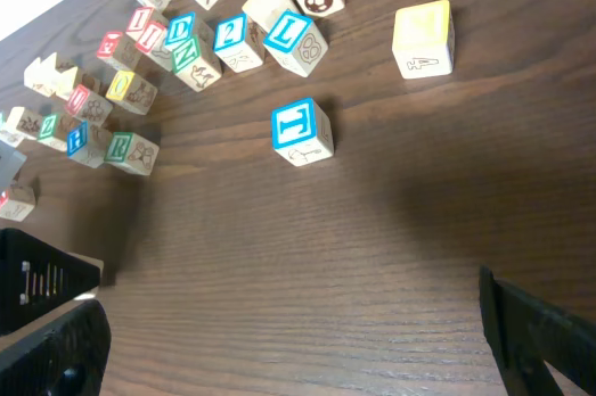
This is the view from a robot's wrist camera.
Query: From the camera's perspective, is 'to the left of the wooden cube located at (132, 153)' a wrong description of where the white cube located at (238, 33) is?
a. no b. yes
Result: b
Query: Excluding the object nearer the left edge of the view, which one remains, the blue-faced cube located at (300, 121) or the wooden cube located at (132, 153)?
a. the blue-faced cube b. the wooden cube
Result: a
